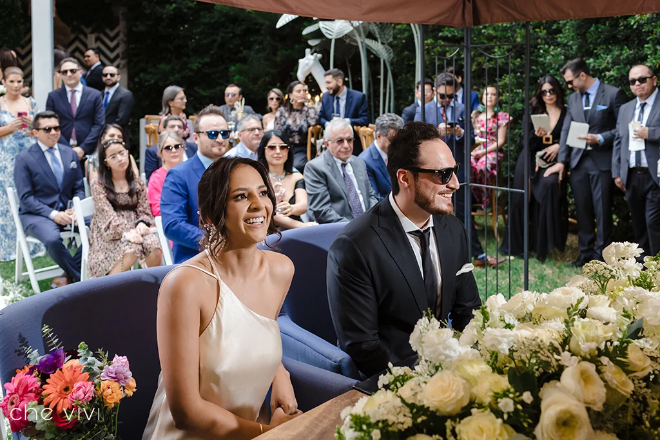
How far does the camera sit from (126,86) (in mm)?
13266

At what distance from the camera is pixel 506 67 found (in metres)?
9.55

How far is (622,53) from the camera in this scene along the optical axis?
748cm

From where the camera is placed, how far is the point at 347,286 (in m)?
2.47

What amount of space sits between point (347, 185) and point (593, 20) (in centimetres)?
461

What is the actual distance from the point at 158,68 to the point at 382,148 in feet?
29.3

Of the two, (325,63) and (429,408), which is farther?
(325,63)

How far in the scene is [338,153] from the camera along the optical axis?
507 centimetres

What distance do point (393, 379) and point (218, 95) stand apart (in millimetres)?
12995

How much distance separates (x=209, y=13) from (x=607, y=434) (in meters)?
13.7

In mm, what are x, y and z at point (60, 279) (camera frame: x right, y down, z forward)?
(-2152, 479, 5715)

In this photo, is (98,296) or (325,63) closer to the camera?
(98,296)

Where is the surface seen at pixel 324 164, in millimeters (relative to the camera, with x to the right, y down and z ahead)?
(-38, -389, 5016)

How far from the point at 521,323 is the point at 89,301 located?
1.29 m

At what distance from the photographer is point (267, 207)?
2076mm

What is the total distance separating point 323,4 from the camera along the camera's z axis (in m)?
2.74

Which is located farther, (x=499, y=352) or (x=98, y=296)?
(x=98, y=296)

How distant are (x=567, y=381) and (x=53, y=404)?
113 centimetres

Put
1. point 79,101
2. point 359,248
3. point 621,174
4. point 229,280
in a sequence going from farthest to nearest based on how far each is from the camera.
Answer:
point 79,101 > point 621,174 > point 359,248 > point 229,280

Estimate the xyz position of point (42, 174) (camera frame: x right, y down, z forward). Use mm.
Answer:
(-2303, -362, 5730)

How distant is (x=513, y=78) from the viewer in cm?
911

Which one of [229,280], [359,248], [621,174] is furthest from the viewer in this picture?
[621,174]

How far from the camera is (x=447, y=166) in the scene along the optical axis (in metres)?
2.56
